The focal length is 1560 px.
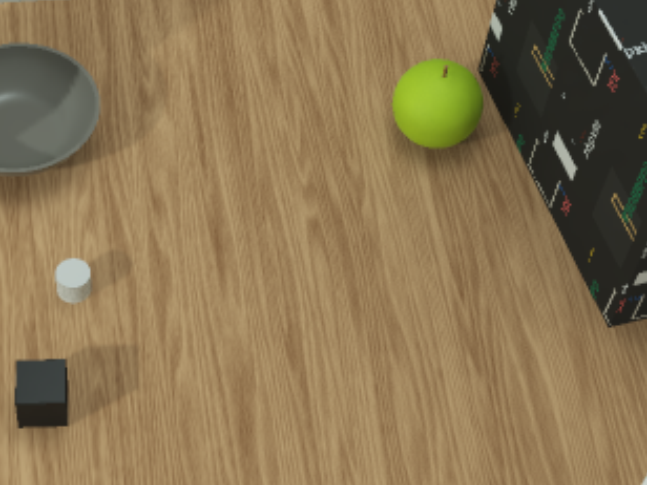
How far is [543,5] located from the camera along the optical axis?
997mm

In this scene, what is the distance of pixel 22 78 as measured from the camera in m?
1.067

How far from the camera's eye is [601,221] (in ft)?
3.225

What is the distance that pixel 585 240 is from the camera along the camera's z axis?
1012 mm

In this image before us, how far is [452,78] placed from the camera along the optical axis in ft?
3.422
